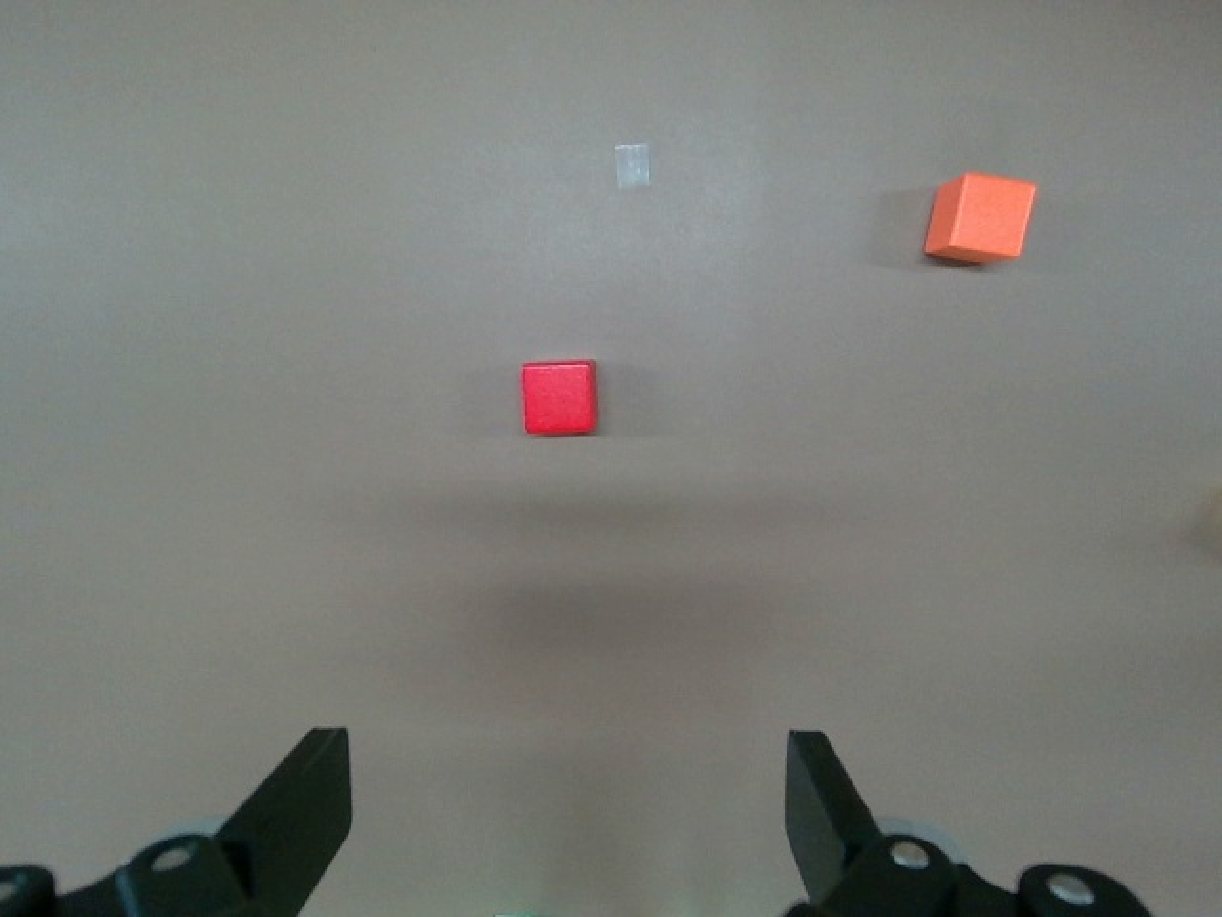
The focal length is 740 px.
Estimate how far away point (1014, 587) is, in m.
0.590
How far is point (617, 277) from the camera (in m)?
0.553
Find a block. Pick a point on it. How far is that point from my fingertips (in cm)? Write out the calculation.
Where the fingertips would meet: at (570, 746), depth ≈ 16.4 cm
Block: at (982, 211), depth ≈ 48.9 cm
Forward = object depth - fingertip depth = 48.9 - 16.4 = 32.5 cm
Right of the fingertips ≈ 25.3 cm
Down from the fingertips ≈ -23.2 cm
Distance = √(forward² + right² + down²) = √(32.5² + 25.3² + (-23.2)²) = 47.3 cm
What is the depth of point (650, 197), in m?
0.541
